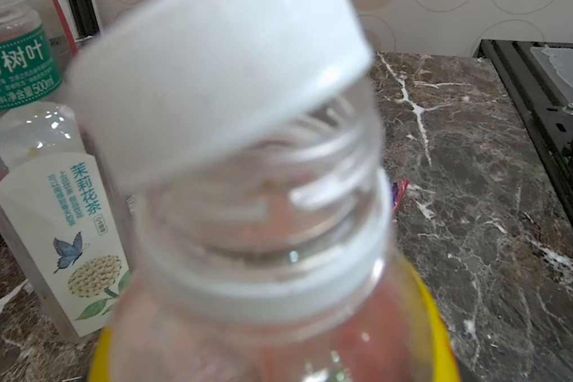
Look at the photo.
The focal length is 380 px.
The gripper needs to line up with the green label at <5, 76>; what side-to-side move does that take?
left by 0.115 m
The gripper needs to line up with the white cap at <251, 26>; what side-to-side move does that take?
left by 0.003 m
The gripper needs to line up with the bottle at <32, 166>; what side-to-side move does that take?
left by 0.111 m
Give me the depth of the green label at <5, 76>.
0.161 m
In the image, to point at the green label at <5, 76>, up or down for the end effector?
up
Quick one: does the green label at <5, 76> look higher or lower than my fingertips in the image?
higher
